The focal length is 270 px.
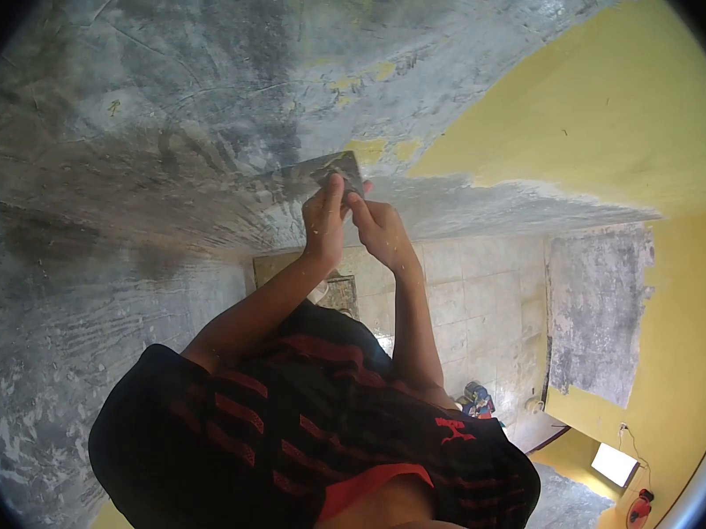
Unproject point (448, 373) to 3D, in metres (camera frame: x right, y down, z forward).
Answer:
(0.952, 1.084, 2.444)

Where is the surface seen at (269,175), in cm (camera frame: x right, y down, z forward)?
(-13.8, -14.8, 42.0)

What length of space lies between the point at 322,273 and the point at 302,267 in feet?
0.111

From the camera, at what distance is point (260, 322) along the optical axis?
0.369 metres

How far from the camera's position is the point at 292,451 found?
15.6cm

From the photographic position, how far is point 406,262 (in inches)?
15.60

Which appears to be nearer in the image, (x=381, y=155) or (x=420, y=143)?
(x=420, y=143)

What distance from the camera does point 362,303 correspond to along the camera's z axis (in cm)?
230.4

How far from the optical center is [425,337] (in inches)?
16.32

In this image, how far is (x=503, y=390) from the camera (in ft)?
8.086

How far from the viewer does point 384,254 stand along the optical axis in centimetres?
39.4

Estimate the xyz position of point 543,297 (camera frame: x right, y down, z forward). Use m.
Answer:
(2.204, 0.360, 2.565)

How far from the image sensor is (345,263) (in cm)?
218.2

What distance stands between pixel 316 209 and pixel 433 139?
0.195m

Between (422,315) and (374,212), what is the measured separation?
0.571ft

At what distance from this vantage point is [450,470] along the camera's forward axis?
17.1 centimetres

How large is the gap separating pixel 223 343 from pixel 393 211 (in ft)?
1.056

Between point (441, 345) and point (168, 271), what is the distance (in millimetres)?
2313

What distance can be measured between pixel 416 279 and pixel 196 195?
1.396ft
